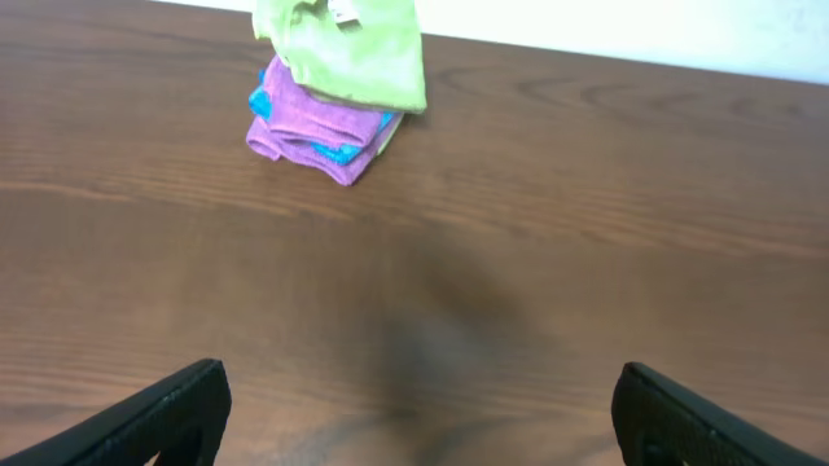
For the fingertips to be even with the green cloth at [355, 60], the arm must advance 36 cm.
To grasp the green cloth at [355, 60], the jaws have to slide left.
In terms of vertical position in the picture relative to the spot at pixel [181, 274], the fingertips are further down.
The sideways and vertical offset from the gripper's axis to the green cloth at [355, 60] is 6 cm left and 5 cm up.
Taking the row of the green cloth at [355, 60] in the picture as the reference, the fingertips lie below it.
